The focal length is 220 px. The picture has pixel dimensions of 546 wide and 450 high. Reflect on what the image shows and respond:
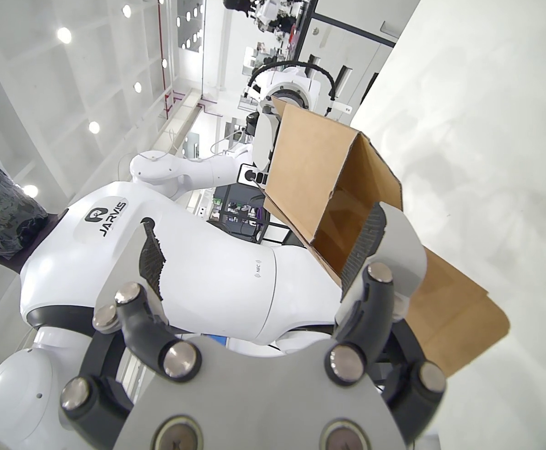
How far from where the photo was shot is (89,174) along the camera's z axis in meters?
3.87

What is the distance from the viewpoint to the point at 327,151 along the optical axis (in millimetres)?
139

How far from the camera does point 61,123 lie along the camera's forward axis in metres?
3.17

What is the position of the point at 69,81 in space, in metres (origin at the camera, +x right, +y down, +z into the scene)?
(-3.270, -2.291, 3.100)

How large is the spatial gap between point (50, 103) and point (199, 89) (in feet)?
12.35

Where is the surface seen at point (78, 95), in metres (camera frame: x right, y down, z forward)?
(-3.293, -2.178, 3.335)

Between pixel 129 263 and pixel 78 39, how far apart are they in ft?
16.88

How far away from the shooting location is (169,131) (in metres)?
5.55

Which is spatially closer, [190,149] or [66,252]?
[66,252]

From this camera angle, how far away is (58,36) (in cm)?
268.8

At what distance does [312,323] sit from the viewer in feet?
1.49

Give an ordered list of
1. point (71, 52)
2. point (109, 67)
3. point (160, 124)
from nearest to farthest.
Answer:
1. point (71, 52)
2. point (109, 67)
3. point (160, 124)

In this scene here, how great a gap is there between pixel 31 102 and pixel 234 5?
328.0 cm

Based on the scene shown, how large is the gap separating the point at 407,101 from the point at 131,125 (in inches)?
228.25

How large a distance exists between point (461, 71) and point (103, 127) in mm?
5363

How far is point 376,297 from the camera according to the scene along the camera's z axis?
0.07 meters

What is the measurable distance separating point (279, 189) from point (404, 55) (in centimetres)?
55.3

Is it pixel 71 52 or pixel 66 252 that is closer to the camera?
pixel 66 252

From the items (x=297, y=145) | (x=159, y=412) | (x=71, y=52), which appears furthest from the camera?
(x=71, y=52)

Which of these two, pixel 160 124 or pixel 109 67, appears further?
pixel 160 124

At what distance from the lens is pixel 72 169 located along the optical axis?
352.4 centimetres

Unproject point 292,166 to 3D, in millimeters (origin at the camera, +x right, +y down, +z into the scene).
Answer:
(13, -45, 171)

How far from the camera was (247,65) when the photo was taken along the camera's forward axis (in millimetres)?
4907
